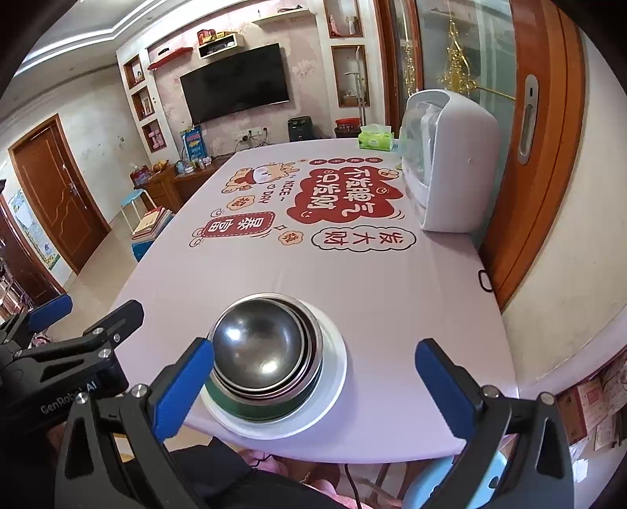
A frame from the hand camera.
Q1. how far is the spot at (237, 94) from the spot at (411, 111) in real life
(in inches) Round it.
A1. About 82 inches, straight-line.

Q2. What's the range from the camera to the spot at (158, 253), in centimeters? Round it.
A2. It's 58 centimeters away.

